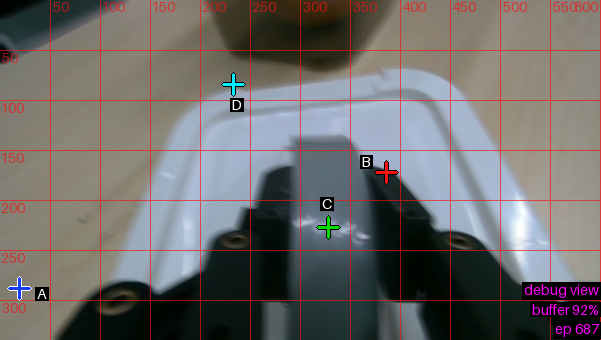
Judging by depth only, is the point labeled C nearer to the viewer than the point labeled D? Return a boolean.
True

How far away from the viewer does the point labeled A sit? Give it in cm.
16.2 cm

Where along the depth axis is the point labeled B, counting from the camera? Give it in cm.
9.0 cm

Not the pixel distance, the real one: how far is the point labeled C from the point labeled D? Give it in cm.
21.4 cm

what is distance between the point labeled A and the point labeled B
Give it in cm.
19.8 cm

